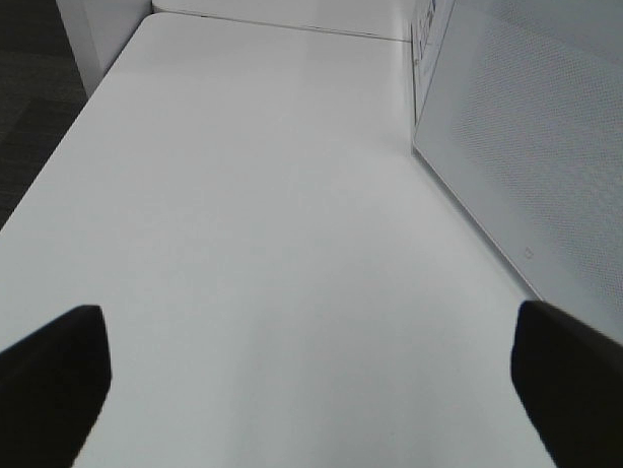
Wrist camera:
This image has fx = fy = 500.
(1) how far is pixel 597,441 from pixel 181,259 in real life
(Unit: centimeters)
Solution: Roughly 37.3 centimeters in a straight line.
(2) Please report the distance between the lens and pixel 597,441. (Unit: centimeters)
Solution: I'd estimate 9.3 centimeters.
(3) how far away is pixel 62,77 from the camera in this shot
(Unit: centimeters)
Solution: Depth: 169.5 centimeters.
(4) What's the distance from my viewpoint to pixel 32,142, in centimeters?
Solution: It's 148.7 centimeters away.
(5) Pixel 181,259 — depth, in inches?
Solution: Roughly 16.9 inches from the viewpoint.
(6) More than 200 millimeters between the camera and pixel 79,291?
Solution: yes
